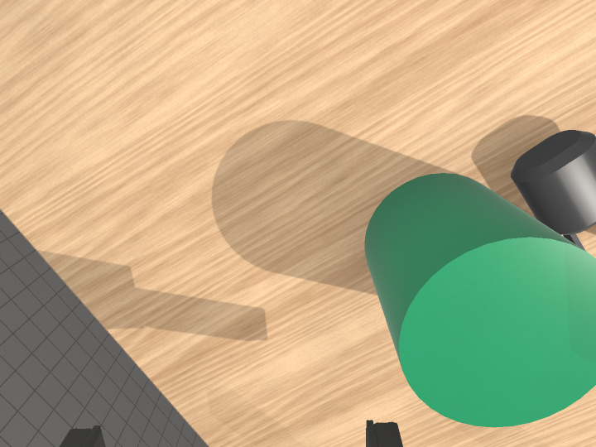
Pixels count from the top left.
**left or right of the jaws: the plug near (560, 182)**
right

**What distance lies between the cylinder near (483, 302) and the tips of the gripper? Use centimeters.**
~7.6 cm

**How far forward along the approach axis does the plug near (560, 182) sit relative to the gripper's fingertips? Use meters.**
~0.026 m

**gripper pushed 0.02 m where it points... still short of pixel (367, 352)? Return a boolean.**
true

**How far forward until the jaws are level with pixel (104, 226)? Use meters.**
~0.043 m

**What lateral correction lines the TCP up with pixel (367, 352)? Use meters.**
0.042 m right

